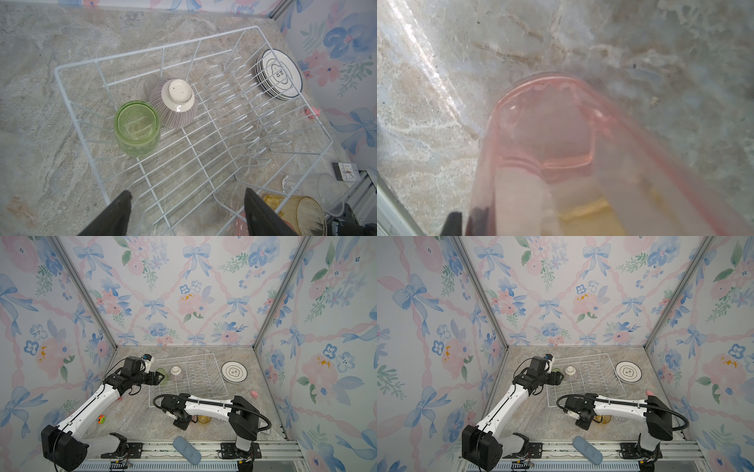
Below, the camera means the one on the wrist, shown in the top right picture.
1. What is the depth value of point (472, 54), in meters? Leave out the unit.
0.116
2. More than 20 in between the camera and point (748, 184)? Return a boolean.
false
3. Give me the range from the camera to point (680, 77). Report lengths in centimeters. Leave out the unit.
15.1
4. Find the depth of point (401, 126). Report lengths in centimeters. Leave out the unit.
12.5
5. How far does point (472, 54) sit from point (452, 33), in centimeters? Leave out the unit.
1.3
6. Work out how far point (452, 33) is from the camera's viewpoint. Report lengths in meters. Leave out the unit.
0.108
